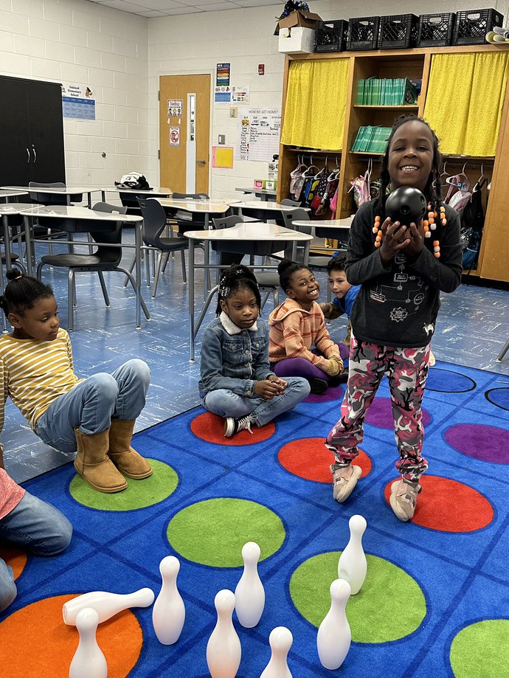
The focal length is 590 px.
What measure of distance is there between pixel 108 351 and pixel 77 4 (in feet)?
19.5

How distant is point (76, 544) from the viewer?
1.61 m

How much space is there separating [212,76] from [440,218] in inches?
276

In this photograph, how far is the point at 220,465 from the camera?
6.85 ft

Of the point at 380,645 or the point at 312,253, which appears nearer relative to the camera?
the point at 380,645

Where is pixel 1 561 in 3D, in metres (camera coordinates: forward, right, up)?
(1.42, -0.60, -0.53)

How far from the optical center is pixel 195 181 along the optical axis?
8.28 metres

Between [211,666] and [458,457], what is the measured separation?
1377mm

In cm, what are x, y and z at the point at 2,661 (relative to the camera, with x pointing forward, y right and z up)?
(122, -52, -67)

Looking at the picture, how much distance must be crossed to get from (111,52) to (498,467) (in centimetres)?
763

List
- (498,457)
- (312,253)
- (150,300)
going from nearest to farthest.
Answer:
(498,457) → (150,300) → (312,253)

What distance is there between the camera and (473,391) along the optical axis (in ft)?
9.57

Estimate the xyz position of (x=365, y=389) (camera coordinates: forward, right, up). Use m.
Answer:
(1.78, 0.34, -0.15)

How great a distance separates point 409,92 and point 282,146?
148 centimetres

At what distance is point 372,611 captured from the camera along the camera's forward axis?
1397mm

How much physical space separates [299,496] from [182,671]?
775mm

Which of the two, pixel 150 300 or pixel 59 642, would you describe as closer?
pixel 59 642

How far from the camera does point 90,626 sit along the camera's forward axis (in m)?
1.06

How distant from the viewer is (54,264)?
372 cm

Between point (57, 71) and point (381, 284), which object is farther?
point (57, 71)

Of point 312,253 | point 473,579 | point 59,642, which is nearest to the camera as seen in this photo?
point 59,642

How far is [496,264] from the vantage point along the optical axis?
553 centimetres

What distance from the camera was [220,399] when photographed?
233cm
